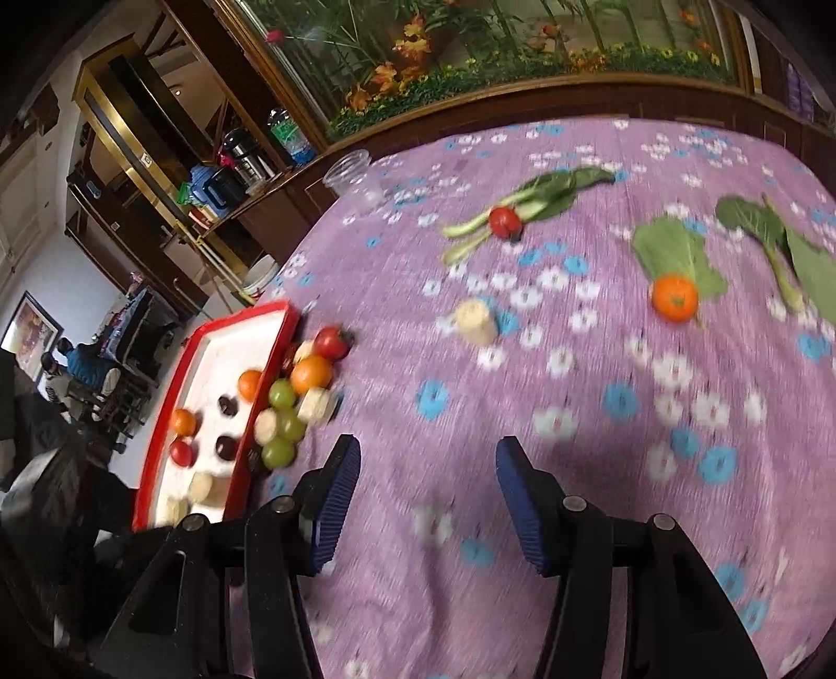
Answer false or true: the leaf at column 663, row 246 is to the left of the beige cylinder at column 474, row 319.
false

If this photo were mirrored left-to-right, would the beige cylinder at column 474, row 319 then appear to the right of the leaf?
yes

